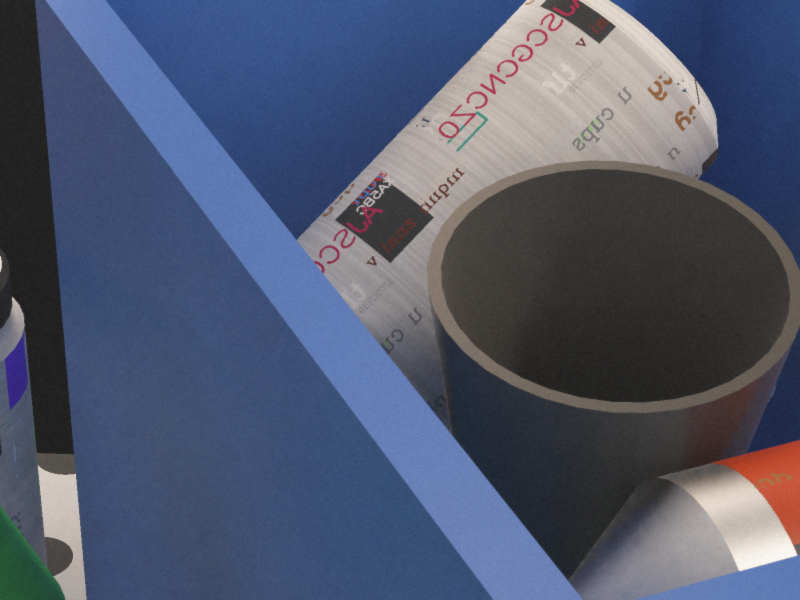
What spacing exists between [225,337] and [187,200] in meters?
0.031

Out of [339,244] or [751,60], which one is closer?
[339,244]

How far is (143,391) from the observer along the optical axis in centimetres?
63.0

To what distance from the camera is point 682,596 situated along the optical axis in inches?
16.95

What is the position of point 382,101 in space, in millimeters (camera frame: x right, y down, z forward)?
(-5, -53, 691)

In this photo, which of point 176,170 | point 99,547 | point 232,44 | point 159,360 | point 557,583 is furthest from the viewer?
point 99,547

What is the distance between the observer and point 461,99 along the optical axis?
0.619 m

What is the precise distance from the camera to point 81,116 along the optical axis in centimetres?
63.1

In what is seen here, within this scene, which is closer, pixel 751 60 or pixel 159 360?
pixel 159 360

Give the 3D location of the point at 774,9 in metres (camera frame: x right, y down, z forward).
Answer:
(0.099, -0.077, 0.681)

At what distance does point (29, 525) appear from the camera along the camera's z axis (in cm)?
76.5

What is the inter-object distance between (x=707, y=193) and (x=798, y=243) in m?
0.131

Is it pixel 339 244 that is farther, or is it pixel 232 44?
pixel 232 44

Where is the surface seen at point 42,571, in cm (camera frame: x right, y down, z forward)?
(-8.1, 6.1, 58.2)

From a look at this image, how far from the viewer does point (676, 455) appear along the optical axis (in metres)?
0.533

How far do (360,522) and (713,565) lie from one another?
0.227 ft

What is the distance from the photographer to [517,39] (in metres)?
0.622

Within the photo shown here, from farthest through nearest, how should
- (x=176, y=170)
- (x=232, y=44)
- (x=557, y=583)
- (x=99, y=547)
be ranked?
(x=99, y=547)
(x=232, y=44)
(x=176, y=170)
(x=557, y=583)

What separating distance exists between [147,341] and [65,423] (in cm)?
60.0

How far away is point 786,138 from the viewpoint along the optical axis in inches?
27.14

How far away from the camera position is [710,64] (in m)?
0.721

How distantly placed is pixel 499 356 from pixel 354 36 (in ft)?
0.407

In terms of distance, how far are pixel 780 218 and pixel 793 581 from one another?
0.279 m
